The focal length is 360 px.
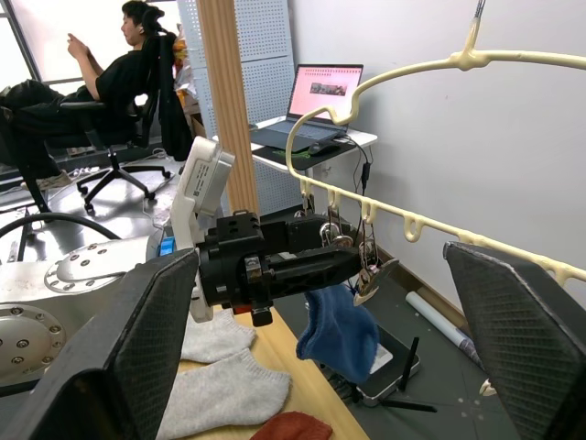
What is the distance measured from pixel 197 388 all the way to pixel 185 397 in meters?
0.015

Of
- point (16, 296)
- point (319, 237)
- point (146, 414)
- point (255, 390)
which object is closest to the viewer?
point (146, 414)

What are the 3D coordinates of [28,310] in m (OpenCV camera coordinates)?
(-0.145, 0.049, 0.192)

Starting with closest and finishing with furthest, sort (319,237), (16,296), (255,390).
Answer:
(16,296) < (319,237) < (255,390)

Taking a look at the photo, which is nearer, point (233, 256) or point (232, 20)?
point (233, 256)

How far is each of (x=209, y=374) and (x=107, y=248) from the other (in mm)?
240

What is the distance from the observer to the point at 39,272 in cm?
20.8

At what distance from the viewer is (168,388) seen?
8.2 centimetres

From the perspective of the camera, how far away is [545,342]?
66 millimetres

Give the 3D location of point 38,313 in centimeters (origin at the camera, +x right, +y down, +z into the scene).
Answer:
(-14.1, 5.2, 19.5)

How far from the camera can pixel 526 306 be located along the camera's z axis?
0.071m

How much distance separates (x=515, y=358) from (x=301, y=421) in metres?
0.329

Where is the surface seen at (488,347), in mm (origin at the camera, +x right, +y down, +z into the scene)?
(47, 31, 86)

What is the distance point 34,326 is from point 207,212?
0.373 feet

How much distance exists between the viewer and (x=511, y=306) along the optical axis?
76 millimetres

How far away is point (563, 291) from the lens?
70 mm

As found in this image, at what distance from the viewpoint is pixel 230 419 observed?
357 millimetres

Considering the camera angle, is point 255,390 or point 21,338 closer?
point 21,338

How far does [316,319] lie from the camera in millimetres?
312

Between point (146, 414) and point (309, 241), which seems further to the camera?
point (309, 241)

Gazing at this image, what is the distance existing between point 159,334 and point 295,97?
5.067 ft

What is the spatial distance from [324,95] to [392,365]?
1.007m

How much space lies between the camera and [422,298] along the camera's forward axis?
1.369 meters
